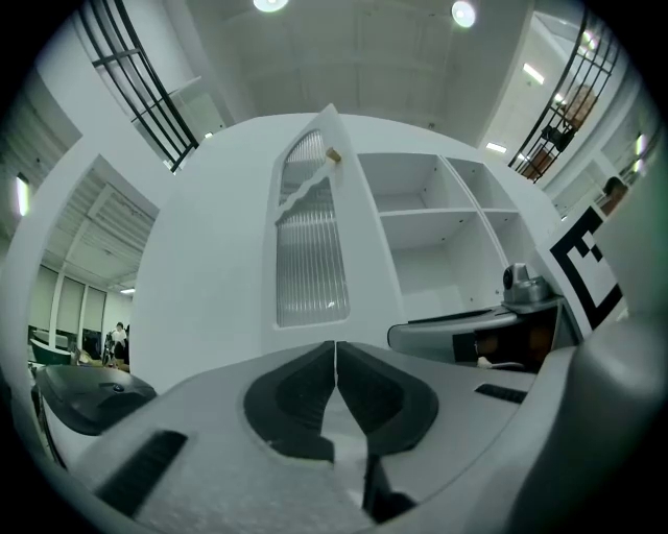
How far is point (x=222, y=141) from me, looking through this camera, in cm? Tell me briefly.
It's roughly 127 cm from the lens.

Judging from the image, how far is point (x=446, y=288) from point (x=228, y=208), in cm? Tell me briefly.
roughly 119 cm

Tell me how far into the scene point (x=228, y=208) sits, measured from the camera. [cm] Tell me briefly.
I'd say 80 cm.

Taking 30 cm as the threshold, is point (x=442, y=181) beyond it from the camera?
Yes

